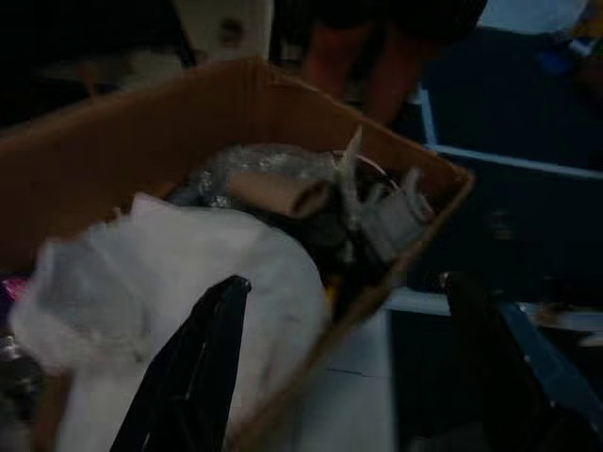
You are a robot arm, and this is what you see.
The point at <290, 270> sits 30 centimetres from the camera.
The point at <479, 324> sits 9 centimetres from the camera.
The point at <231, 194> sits 40 centimetres from the camera.
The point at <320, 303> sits 29 centimetres from the camera.
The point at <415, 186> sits 41 centimetres from the camera.
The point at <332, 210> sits 38 centimetres from the camera.
